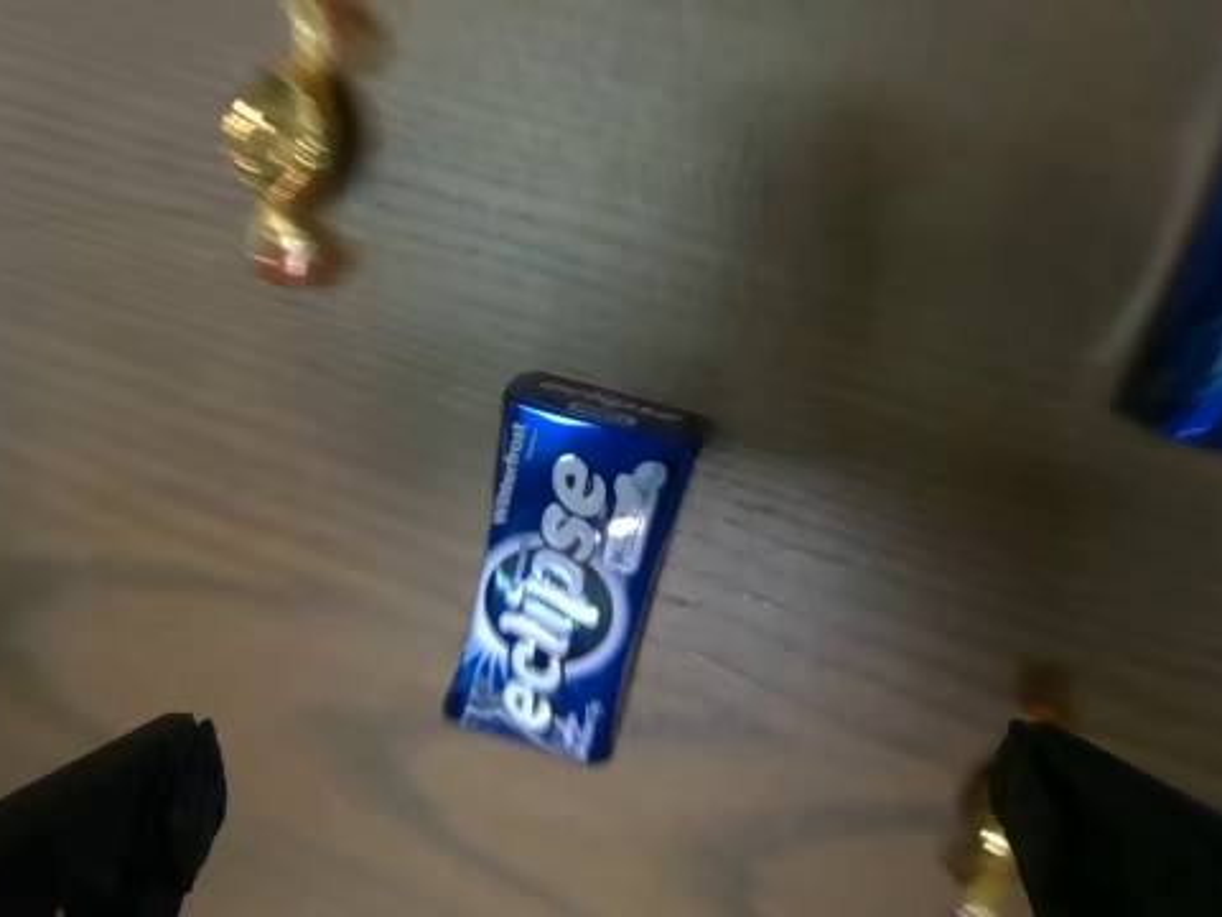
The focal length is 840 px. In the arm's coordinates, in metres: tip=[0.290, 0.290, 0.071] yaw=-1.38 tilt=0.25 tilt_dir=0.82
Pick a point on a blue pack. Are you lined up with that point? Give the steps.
Blue pack: pixel (574, 604)
Going straight down, the gripper lands at: (676, 520)
Gap right in the picture ≈ -0.020 m
Gap up in the picture ≈ -0.020 m
Picture right, in the arm's axes = (cos(yaw), sin(yaw)) = (cos(-1.38), sin(-1.38)) = (0.190, -0.982)
Picture up, in the arm's axes = (-sin(yaw), cos(yaw)) = (0.982, 0.190)
Move = gap right × picture right + gap up × picture up = -0.020 × (0.190, -0.982) + (-0.020) × (0.982, 0.190) = (-0.023, 0.016) m
New position = tip + move = (0.290, 0.290) + (-0.023, 0.016) = (0.267, 0.306) m
Length of the move = √((-0.023)² + 0.016²) = 0.028 m
Lined up (within 0.02 m)? 0.028 ≥ 0.02, so no
